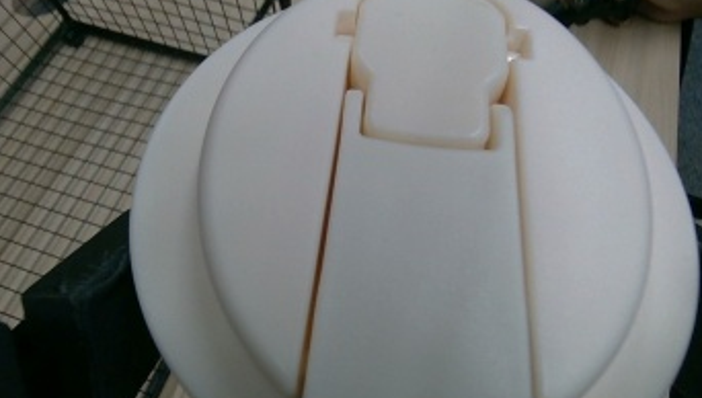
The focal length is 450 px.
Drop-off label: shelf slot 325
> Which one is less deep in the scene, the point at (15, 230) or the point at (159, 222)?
For the point at (15, 230) versus the point at (159, 222), closer to the camera is the point at (159, 222).
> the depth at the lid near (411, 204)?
From where the picture was taken, the lid near (411, 204) is about 56 mm away.
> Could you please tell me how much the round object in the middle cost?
I'm afraid I can't tell its price from a photo.
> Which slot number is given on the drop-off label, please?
The drop-off label gives slot 325.
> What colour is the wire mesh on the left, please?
The wire mesh looks black.
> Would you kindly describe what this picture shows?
It shows a close view from above of a round, pale plastic top with a hinged-looking flap, with dark gripper parts at the edges and a wire mesh basket or rack on a wood-grain surface behind it.
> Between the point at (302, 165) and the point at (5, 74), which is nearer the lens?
In this photo, of the point at (5, 74) and the point at (302, 165), the one closer to the camera is the point at (302, 165).
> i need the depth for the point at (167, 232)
The point at (167, 232) sits 64 mm from the camera.
